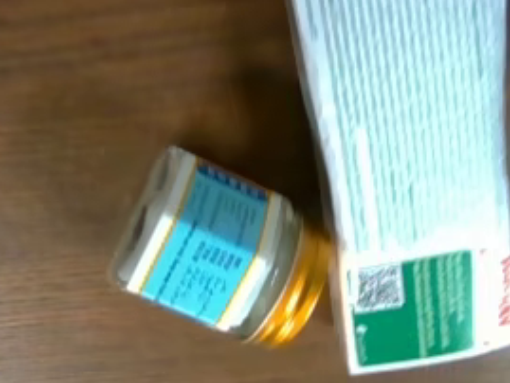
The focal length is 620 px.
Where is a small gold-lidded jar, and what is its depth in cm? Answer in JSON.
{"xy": [222, 256], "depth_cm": 15.3}
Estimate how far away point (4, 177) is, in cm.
18.5
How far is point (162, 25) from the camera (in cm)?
17.1
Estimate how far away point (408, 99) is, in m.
0.152
